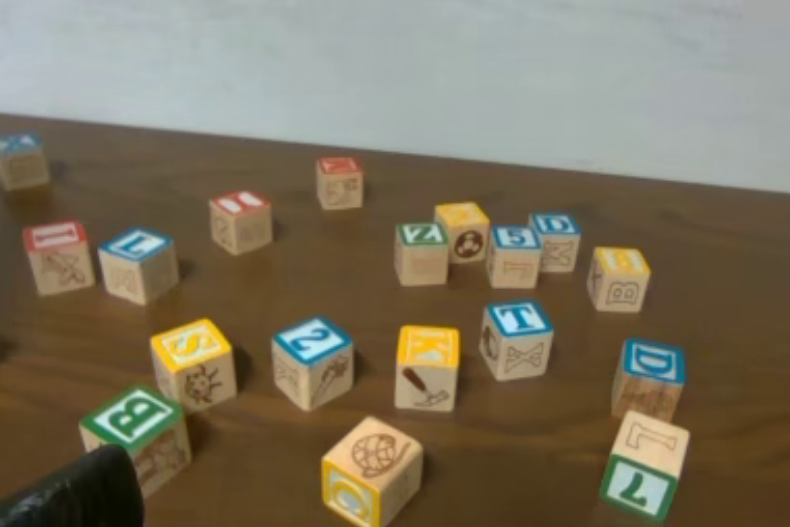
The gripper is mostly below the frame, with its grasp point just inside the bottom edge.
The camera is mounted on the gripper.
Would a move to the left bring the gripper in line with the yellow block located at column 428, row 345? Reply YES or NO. YES
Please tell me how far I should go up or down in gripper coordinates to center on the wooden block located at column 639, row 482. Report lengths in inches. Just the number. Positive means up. -5.4
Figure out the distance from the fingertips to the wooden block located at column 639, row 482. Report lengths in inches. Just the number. 8.6
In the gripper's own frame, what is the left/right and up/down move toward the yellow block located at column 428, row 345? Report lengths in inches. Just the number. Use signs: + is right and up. [-0.9, -4.2]
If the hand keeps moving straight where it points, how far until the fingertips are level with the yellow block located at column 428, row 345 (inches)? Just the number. 8.5
